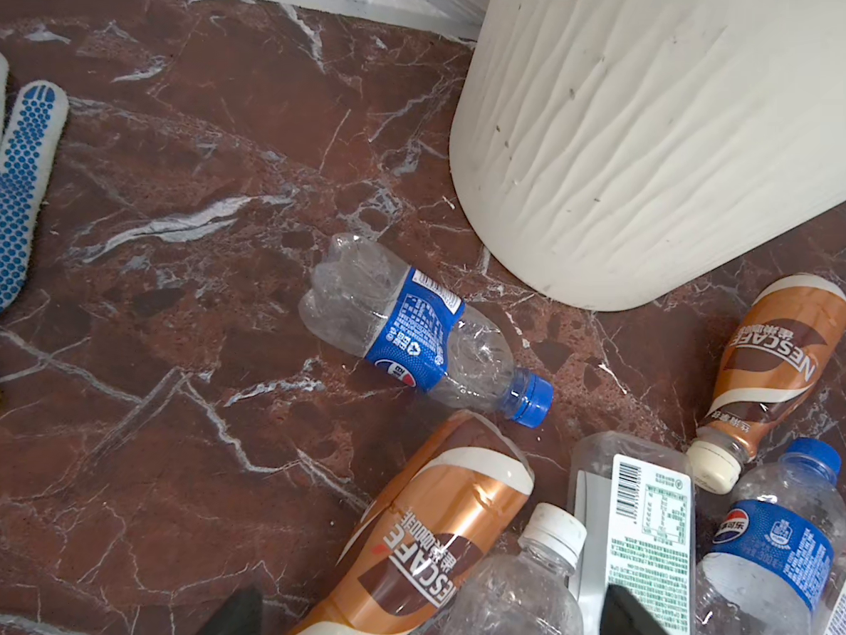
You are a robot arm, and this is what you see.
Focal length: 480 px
What's the grasp width for the blue-labelled bottle located at x=373, y=306? Round it. -> 2 inches.
Distance from the blue-labelled bottle located at x=373, y=306 to the brown-label bottle located at x=782, y=346? Round it. -> 11 inches.
Which of the brown-label bottle located at x=782, y=346 and the blue-labelled bottle located at x=373, y=306 is at the greater distance from the camera? -> The brown-label bottle.
Give the true size of the blue-labelled bottle located at x=373, y=306 along its longest axis. Round it. -> 6 inches.
